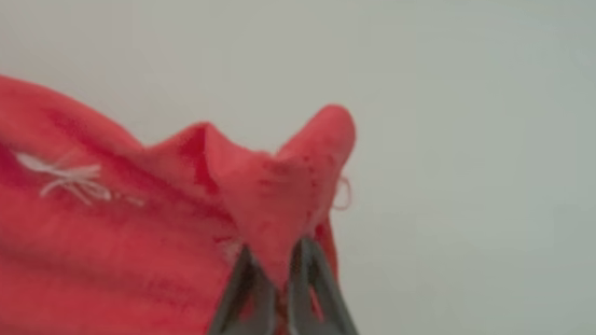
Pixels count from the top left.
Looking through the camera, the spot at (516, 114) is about 28.7 cm away.
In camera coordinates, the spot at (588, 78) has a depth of 28.2 cm.
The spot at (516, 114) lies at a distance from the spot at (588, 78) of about 3.9 cm.
